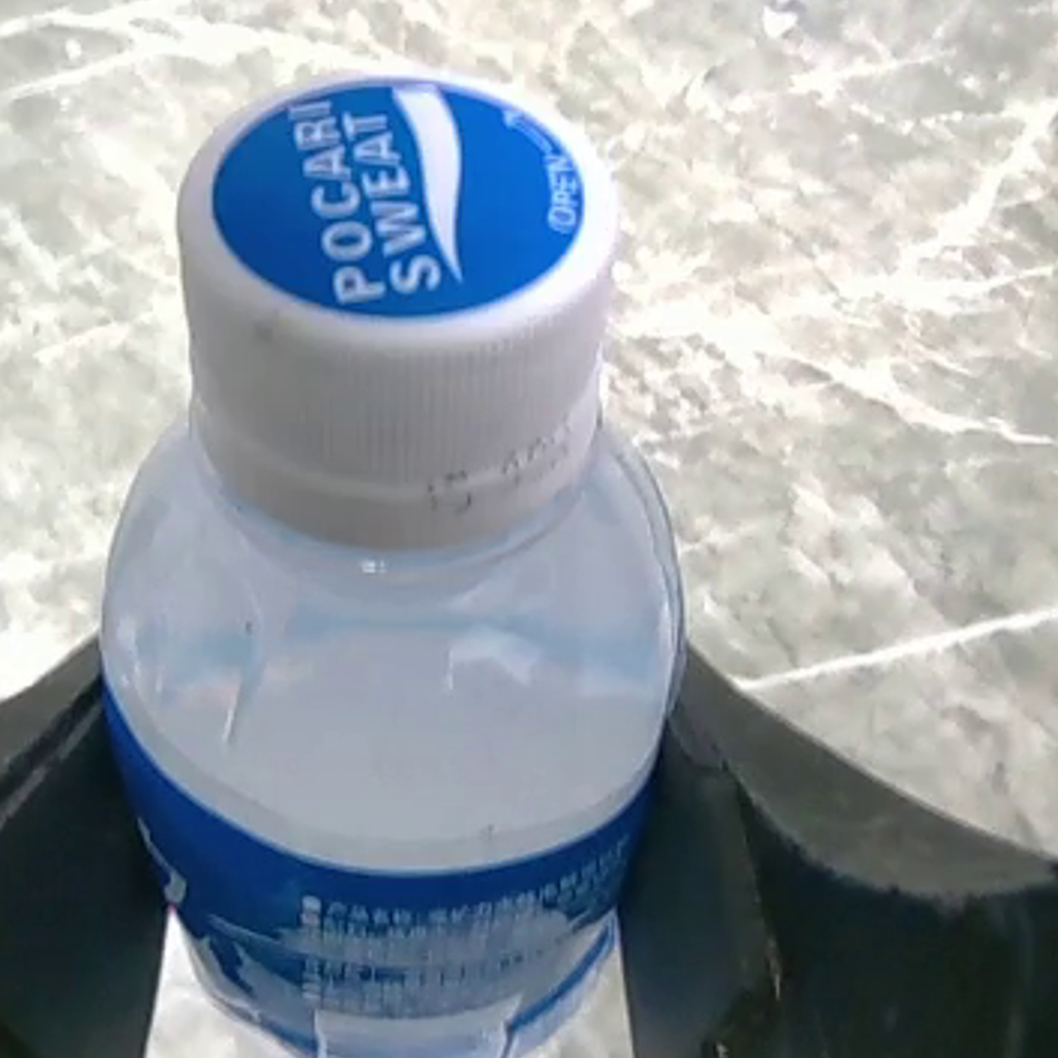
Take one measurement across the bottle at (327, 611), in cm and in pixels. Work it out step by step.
Real span ≈ 5.4 cm
Edges: (108, 569), (679, 679)
Apparent span = √((679 − 108)² + (679 − 569)²) = 581 px
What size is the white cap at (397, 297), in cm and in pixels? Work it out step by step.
Real span ≈ 3.4 cm
Edges: (397, 76), (397, 546)
Apparent span = 546 − 76 = 470 px
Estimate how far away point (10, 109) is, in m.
0.405
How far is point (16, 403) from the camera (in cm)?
36.2
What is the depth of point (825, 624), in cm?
31.8
